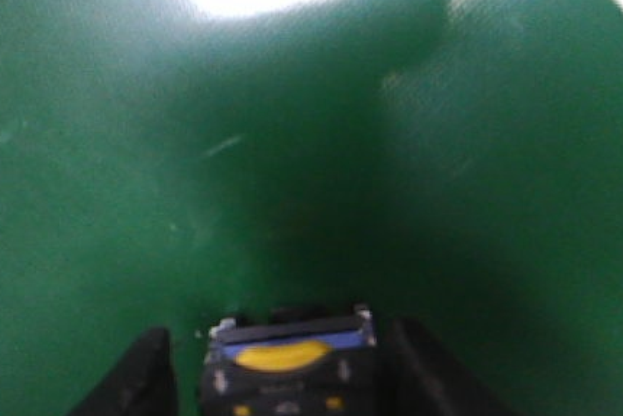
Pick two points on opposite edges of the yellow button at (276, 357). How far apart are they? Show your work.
True size ≈ 1.4 cm
Edge pixels: (237, 362), (329, 351)
Apparent size = √((329 - 237)² + (362 - 351)²) = 93 px
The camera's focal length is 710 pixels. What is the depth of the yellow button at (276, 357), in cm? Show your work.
Depth = focal length · true size / apparent size = 710 · 1.4 / 93 = 10.7 cm
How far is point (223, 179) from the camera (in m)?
0.14
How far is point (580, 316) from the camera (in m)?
0.14
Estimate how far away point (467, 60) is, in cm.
13.3
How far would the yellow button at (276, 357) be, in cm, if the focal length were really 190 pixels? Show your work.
Depth = focal length · true size / apparent size = 190 · 1.4 / 93 = 2.9 cm
